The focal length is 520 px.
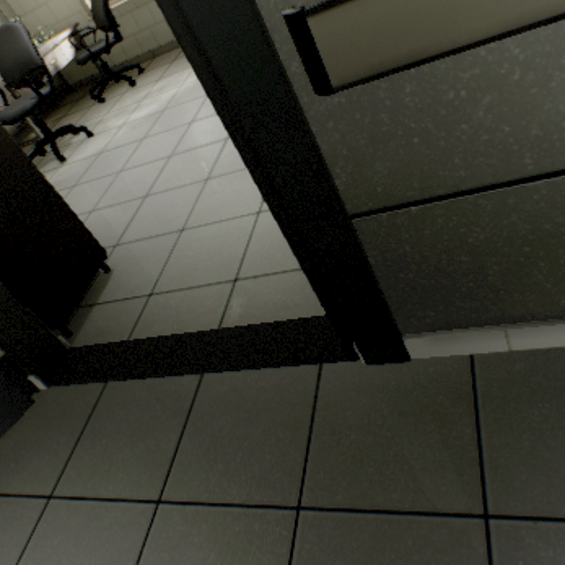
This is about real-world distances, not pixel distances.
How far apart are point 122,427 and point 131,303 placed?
756mm

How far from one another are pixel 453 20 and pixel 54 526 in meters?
1.96

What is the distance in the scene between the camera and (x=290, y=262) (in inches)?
92.4

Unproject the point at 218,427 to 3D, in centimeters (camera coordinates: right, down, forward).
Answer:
(-23, 50, 187)

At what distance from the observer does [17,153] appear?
2.44 m

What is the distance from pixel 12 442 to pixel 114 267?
41.9 inches

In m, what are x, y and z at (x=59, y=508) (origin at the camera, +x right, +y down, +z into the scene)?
(-0.80, 0.80, 1.91)

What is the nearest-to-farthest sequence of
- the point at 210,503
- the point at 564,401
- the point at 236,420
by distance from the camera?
1. the point at 564,401
2. the point at 210,503
3. the point at 236,420

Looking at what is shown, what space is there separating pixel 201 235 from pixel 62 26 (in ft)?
17.1

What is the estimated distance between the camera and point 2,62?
15.6ft

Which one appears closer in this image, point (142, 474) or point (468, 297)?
point (468, 297)

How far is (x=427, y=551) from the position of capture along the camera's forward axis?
1.35 metres

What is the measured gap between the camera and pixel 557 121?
3.58ft

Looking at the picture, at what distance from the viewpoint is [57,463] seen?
2.07 meters

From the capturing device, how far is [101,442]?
6.74 ft

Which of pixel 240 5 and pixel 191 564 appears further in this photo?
pixel 191 564

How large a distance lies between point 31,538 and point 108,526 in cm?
33

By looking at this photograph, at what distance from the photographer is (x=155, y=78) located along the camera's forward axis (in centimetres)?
564

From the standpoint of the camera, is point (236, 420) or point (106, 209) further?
point (106, 209)

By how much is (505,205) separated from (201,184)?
231 cm

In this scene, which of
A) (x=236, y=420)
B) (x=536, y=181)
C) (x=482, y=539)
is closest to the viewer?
(x=536, y=181)

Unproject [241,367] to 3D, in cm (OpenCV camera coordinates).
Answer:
(-16, 31, 200)

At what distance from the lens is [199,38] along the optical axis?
1.06 metres
